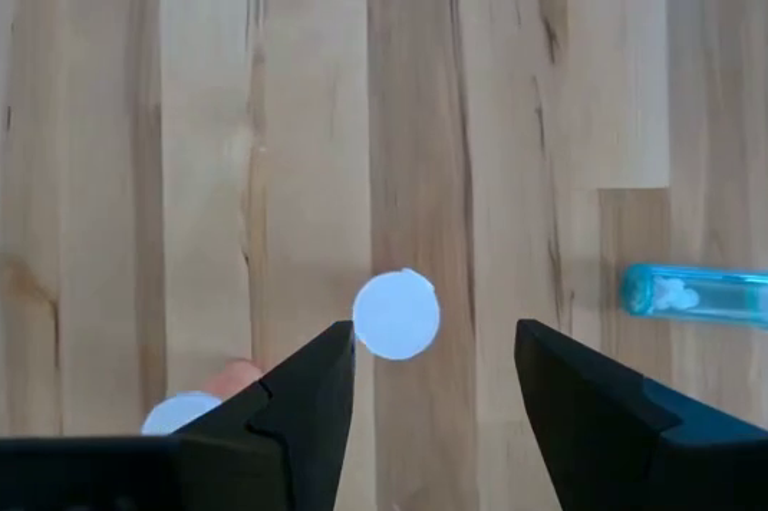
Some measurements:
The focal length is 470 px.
So that the arms' paths don't cross, which object should the right-hand arm in the image handle, the blue bottle at <712, 296> or the upright bottle at <396, 315>?
a: the upright bottle b: the blue bottle
b
Is it wrong to say that the blue bottle at <712, 296> sits left of the upright bottle at <396, 315> from the camera's point of view?
a: yes b: no
a
